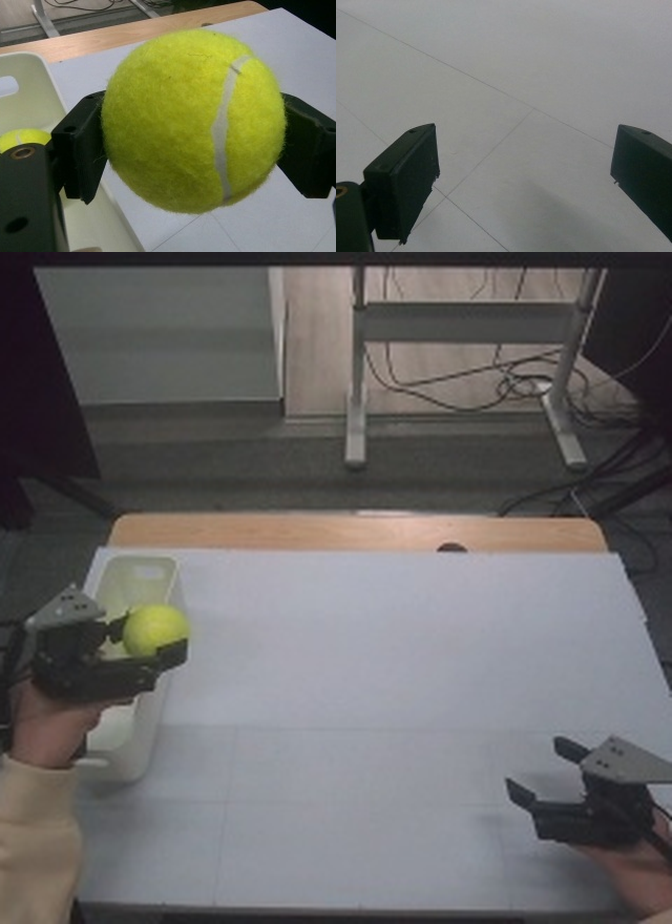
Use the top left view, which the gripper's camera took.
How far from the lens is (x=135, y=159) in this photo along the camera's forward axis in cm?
6.2

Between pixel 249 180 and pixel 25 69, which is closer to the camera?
pixel 249 180

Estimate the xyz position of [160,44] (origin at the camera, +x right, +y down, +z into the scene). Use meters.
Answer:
(-0.002, -0.022, 0.062)

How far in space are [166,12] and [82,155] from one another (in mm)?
2218

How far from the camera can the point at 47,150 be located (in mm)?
78

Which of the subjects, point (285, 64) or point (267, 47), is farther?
point (267, 47)

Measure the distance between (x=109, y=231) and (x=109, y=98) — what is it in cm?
15.1

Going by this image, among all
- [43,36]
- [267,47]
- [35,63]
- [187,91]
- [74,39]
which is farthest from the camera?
[43,36]

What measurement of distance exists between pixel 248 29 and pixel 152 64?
53.5 cm

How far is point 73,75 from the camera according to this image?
13.40 inches

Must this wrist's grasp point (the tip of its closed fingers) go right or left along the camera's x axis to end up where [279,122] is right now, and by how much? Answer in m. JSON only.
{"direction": "right", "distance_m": 0.025}

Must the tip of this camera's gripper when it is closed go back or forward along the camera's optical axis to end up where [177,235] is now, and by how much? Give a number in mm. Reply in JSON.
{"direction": "forward", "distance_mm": 111}

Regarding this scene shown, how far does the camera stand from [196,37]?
0.063 m

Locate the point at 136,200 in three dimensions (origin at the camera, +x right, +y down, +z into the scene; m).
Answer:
(-0.032, 0.077, 0.235)

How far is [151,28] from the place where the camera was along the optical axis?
0.501 m

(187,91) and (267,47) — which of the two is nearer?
(187,91)

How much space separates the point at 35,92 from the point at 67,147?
20.4 cm

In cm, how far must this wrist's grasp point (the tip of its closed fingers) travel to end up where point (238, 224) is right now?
17.8

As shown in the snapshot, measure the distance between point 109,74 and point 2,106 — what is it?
6.06 inches

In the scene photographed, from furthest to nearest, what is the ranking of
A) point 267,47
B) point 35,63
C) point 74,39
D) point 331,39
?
point 331,39 > point 267,47 > point 74,39 > point 35,63

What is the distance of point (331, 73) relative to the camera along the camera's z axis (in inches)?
17.83

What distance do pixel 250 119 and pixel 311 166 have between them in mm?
40

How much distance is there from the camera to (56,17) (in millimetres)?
1739

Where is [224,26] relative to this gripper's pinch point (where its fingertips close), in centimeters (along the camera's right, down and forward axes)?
(11.8, -21.7, 39.7)

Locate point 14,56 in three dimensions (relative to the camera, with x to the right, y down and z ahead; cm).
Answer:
(-14.3, -6.5, 21.4)

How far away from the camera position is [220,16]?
592 mm

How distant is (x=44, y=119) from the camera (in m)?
0.267
